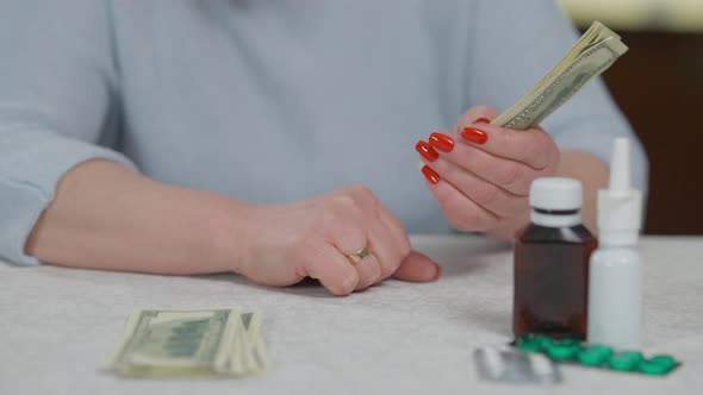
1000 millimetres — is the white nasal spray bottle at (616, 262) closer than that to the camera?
Yes
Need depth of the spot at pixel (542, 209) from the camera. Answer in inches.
31.9 inches
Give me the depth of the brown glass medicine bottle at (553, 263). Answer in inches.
32.1 inches
